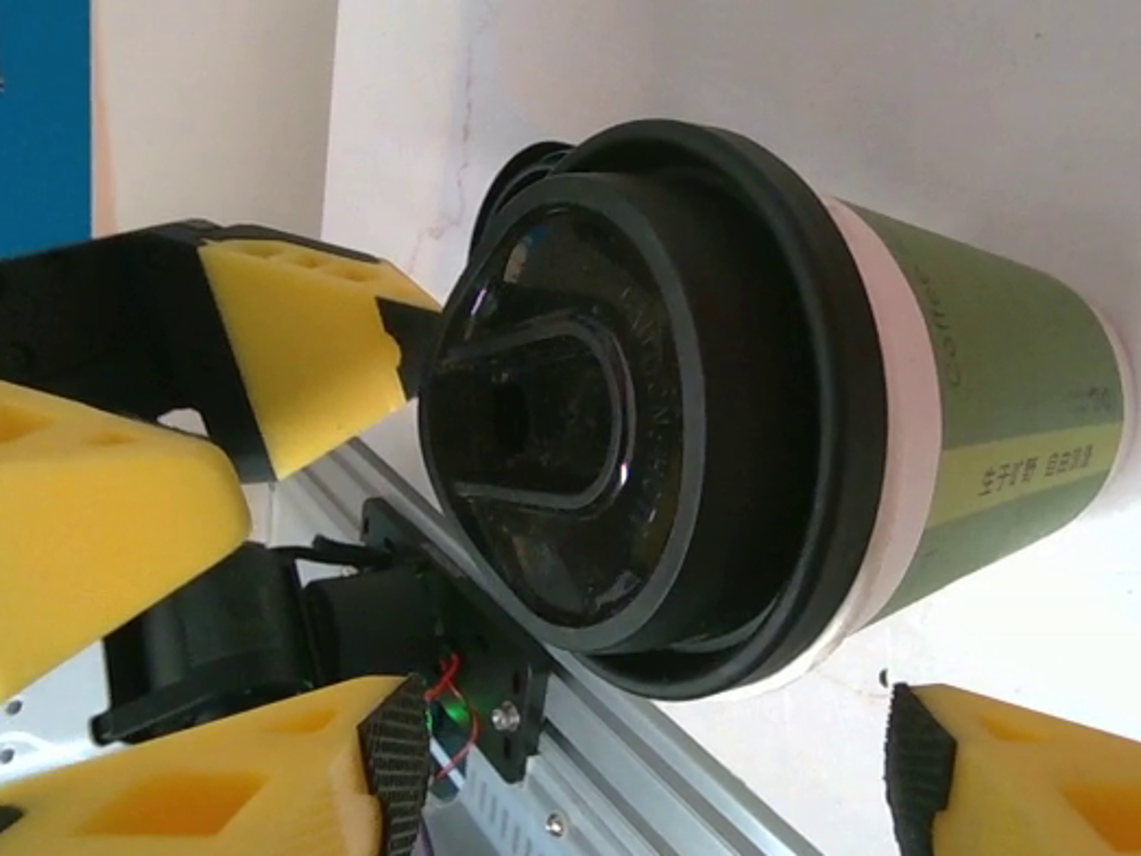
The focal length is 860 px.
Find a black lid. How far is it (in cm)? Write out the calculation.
Pixel: (657, 370)
Edge pixels: (581, 652), (750, 144)
Size in pixels = sqrt((750 - 581)^2 + (652 - 144)^2) = 535 px
True size ≈ 7.4 cm
Depth = focal length * true size / size in pixels = 860 * 7.4 / 535 = 11.9 cm
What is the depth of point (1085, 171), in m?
0.192
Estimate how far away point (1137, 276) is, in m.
0.184
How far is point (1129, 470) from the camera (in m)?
0.187
